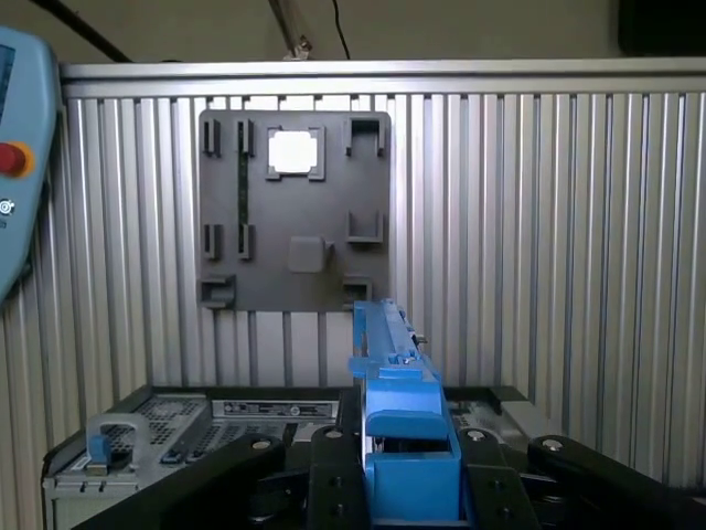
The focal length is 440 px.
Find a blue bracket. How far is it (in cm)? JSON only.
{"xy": [413, 486], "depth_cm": 9.9}
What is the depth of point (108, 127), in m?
0.476
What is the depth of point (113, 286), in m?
0.483
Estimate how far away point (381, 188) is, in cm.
47.4
